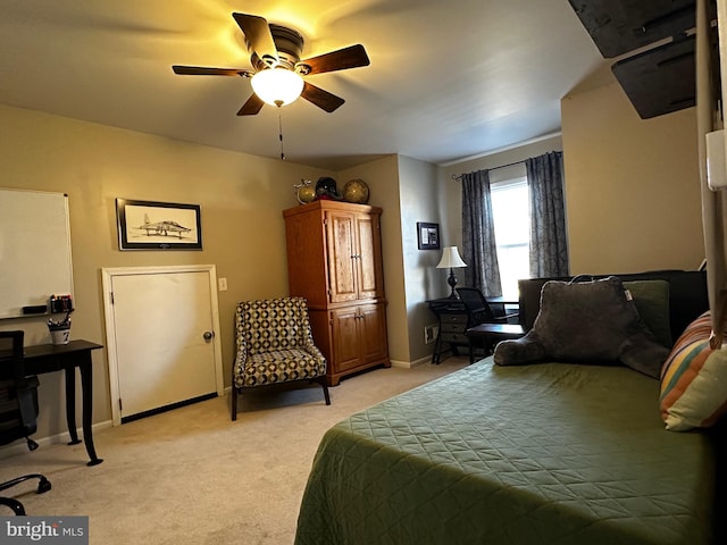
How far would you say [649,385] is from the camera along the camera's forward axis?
1585mm

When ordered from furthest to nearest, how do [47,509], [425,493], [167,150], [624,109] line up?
1. [167,150]
2. [624,109]
3. [47,509]
4. [425,493]

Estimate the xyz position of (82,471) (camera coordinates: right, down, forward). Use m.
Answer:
(-1.76, 1.25, 2.31)

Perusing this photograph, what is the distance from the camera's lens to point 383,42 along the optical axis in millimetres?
2201

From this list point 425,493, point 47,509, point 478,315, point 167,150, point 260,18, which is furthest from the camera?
point 478,315

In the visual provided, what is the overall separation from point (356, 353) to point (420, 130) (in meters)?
2.44

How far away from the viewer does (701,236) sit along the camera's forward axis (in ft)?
8.63

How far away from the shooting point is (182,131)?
3283 mm

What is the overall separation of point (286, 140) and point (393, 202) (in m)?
1.42

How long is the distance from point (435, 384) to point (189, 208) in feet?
9.59

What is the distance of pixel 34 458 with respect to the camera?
253 cm

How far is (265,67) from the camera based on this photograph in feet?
6.82

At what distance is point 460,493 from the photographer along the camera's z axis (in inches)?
37.6

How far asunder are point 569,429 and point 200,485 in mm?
1948

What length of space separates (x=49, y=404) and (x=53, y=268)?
102 centimetres

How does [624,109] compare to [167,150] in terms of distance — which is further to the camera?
[167,150]

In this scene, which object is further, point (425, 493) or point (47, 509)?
point (47, 509)

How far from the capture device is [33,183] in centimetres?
274

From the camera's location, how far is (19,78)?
91.6 inches

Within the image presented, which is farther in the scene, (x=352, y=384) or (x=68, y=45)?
(x=352, y=384)

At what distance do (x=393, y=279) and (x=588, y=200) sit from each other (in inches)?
85.0

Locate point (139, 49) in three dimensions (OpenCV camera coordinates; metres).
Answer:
(-1.28, -1.27, 2.10)

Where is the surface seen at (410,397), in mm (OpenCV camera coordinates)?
(201, 535, 1571)
